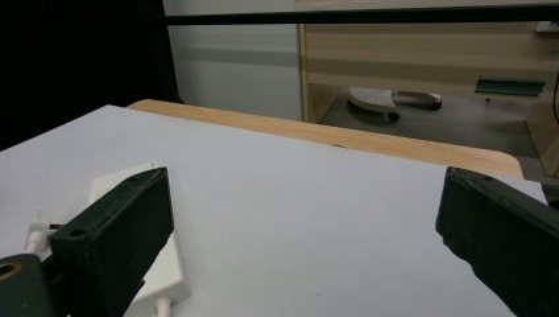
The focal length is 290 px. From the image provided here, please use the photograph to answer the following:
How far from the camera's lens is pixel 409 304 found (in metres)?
0.23

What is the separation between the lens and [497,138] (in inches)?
59.23

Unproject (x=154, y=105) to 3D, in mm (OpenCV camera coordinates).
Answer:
(-307, -131, 707)

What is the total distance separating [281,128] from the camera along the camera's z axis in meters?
0.54

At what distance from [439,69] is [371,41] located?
12.71 inches

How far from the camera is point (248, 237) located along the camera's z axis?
0.991 feet

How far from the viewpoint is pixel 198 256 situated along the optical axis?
0.938 ft

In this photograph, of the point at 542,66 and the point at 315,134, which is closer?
the point at 315,134

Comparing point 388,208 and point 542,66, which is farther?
point 542,66

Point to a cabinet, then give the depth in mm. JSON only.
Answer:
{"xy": [421, 60], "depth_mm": 1262}

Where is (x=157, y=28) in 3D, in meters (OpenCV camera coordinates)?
(-0.592, -0.631, 1.388)

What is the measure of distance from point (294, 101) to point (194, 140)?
3.867 feet

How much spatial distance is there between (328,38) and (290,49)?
20.0cm

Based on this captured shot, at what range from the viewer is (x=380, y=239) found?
0.933ft

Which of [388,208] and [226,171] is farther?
[226,171]

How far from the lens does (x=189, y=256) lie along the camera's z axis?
11.29 inches

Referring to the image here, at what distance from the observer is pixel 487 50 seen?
1142 mm

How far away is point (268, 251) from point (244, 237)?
0.03 metres
